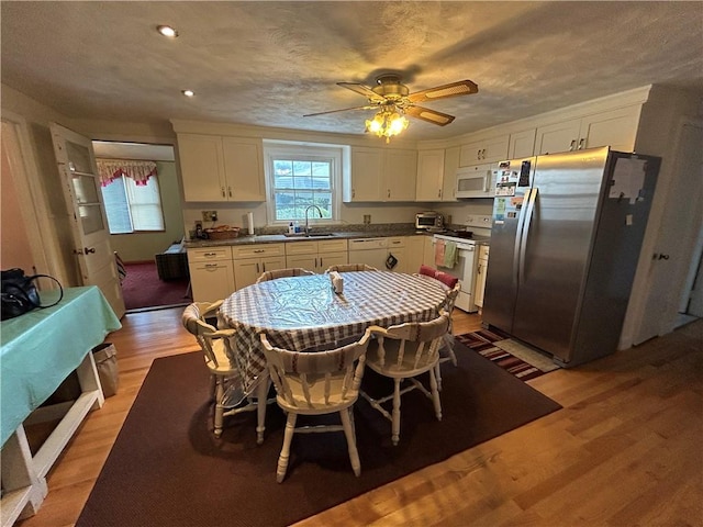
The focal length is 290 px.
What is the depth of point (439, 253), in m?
4.07
